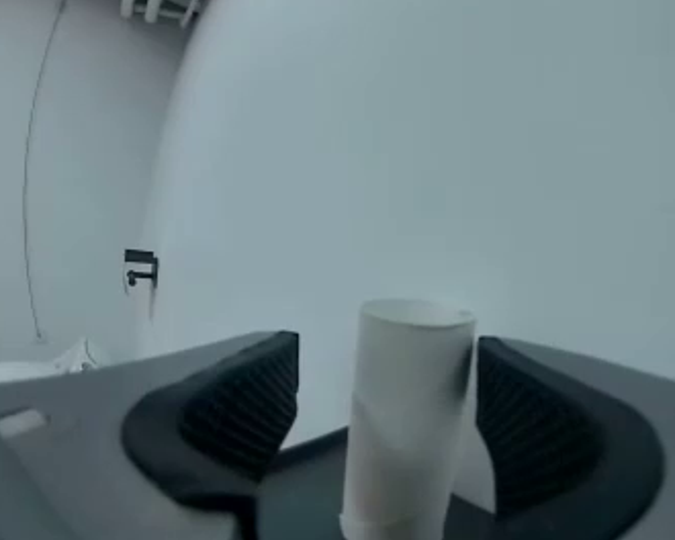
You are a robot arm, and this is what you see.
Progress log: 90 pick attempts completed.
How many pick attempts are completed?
90 pick attempts have been completed.
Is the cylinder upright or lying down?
It is upright, with a slight tilt.
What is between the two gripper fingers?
A pale, hollow cylinder.
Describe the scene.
Two dark, ridged gripper fingers reach in from the bottom of the view, with a pale cylinder between them. Behind is a large, plain, pale surface. On the left are a small black fixture and a thin dark line running down a grey wall.
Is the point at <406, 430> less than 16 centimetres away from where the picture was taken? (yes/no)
Yes
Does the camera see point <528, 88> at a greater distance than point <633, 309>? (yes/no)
Yes
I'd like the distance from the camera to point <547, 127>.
11.0 centimetres
